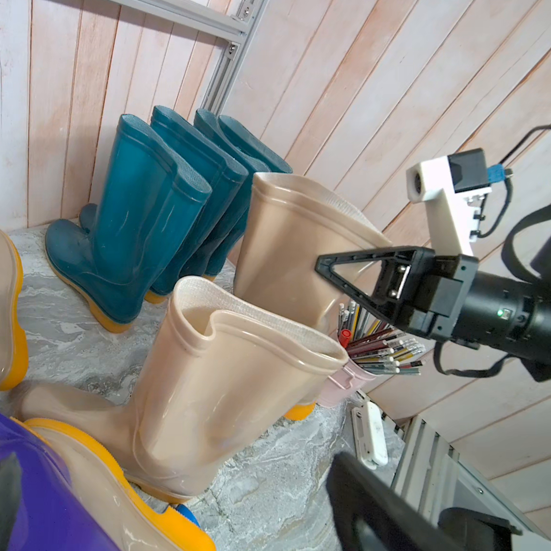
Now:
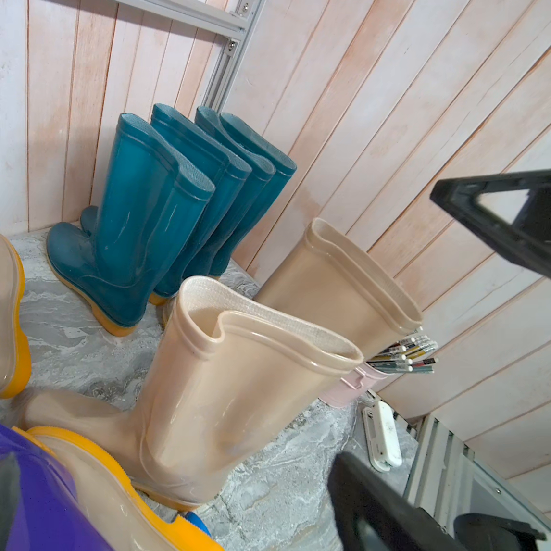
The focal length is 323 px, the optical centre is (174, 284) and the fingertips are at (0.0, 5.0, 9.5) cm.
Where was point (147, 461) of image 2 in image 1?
[140, 454]
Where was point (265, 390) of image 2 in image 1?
[254, 387]
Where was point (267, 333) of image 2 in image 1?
[257, 332]
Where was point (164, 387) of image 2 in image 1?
[157, 382]
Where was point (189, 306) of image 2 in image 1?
[183, 305]
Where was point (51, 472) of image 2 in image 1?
[47, 460]
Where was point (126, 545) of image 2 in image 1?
[118, 534]
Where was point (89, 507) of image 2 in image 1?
[83, 494]
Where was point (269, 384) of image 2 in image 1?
[258, 381]
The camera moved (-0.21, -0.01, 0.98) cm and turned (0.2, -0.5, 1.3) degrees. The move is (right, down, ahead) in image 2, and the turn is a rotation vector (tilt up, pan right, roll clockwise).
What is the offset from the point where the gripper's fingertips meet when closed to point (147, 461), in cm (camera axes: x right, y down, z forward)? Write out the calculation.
Same point in image 1: (140, 454)
Lens distortion: small
With the camera's turn undone = (140, 454) rotated by (-0.2, 0.5, -1.3) degrees = (147, 456)
Shift in y = 456 - 461 = -5 px, too small to triangulate
Depth by eye ≈ 28.7 cm
Right of the camera ≈ -2.3 cm
Down from the camera ≈ 14.7 cm
From the fingertips = (right, down, depth) - fingertips = (-2.3, 14.7, 28.7) - (0.0, 5.0, 9.5) = (-2.3, 9.7, 19.2) cm
If I closed now, would that point be between the fingertips? no
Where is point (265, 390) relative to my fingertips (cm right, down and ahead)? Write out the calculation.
Same point in image 1: (254, 387)
Lens distortion: small
With the camera's turn undone = (254, 387) rotated by (-0.2, 0.5, -1.3) degrees = (259, 387)
Shift in x = 259 - 265 = -6 px, too small to triangulate
Depth by eye ≈ 24.7 cm
Right of the camera ≈ 7.0 cm
Down from the camera ≈ 7.6 cm
From the fingertips = (right, down, depth) - fingertips = (7.0, 7.6, 24.7) - (0.0, 5.0, 9.5) = (7.0, 2.6, 15.2) cm
If I closed now, would that point be between the fingertips? no
